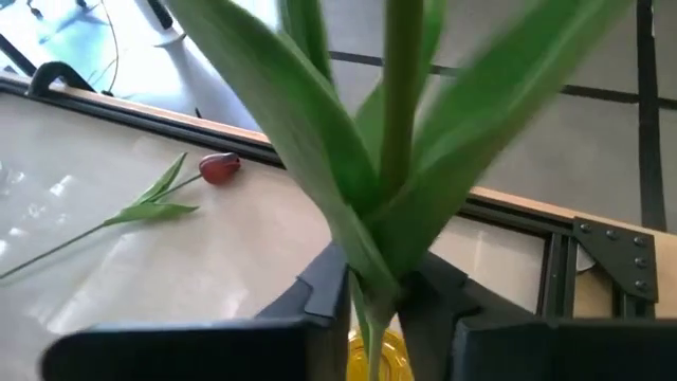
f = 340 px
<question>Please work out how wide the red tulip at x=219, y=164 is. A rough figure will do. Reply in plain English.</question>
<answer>That'd be about 2 inches.</answer>
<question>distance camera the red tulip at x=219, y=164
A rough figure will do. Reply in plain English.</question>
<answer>15 inches from the camera.</answer>
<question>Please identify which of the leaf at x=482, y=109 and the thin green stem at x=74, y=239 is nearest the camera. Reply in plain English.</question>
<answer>Going with the leaf.</answer>
